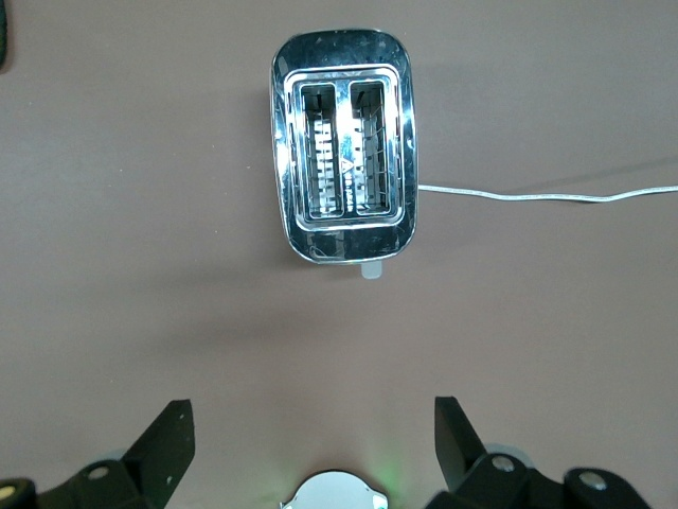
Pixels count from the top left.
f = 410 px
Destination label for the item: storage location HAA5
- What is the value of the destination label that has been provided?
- Storage location HAA5
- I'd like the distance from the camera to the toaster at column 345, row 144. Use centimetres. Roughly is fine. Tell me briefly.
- The z-distance from the camera to the toaster at column 345, row 144 is 44 cm.
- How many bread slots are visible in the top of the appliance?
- There are two bread slots visible.
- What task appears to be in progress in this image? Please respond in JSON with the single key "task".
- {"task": "The gripper appears to be positioned to approach or interact with the toaster."}
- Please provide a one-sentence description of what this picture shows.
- A shiny metallic toaster with a white cord rests on a plain greyish-brown surface, viewed from above with two black gripper fingers and a white rounded object at the lower edge.
